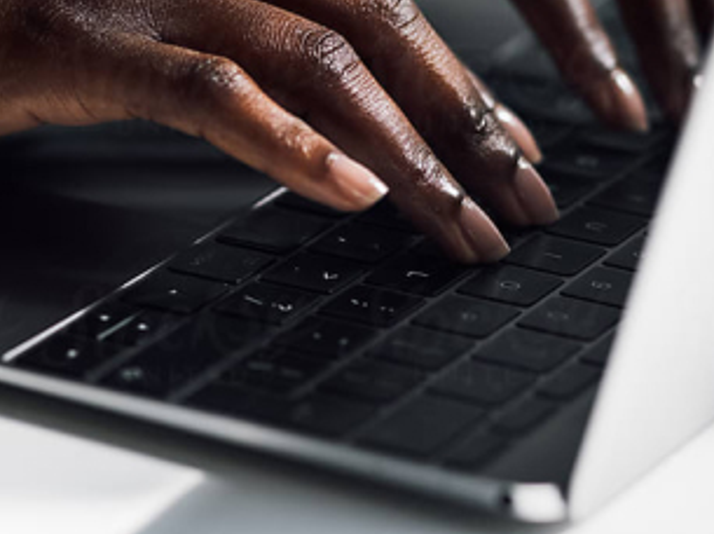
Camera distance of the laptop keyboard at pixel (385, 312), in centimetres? ~55.3 cm.
